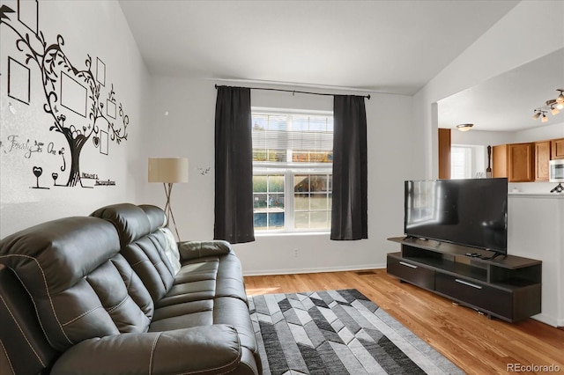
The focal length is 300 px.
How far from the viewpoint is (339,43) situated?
3309 millimetres

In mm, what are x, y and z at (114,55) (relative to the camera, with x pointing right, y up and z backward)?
(-1407, 1112, -2525)

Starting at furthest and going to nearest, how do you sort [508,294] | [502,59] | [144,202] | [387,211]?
[387,211]
[144,202]
[502,59]
[508,294]

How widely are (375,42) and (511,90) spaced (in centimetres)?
154

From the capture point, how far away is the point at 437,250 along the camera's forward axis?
3.28 m

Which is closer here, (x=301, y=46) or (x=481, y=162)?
(x=301, y=46)

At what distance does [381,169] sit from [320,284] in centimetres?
189

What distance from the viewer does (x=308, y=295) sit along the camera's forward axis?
10.6ft

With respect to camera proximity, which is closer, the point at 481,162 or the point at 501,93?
the point at 501,93

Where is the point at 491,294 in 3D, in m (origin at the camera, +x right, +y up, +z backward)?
(1.87, -0.96, -2.69)

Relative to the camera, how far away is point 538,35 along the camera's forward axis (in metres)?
2.66

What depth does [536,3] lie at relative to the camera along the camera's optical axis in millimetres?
2672

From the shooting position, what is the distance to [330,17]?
293 cm

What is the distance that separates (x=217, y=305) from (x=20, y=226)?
1.02m

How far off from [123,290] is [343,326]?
1.79 meters

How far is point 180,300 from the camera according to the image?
1.84 metres

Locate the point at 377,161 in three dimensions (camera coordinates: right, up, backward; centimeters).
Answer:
(139, 38, -437)

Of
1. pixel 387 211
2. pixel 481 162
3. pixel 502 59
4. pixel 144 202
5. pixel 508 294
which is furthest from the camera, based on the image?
pixel 481 162

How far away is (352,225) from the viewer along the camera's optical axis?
163 inches

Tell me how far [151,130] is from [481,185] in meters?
3.75

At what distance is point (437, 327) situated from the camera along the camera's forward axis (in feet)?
8.30

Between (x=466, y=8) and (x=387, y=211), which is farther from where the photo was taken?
(x=387, y=211)

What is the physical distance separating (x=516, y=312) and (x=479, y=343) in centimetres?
58
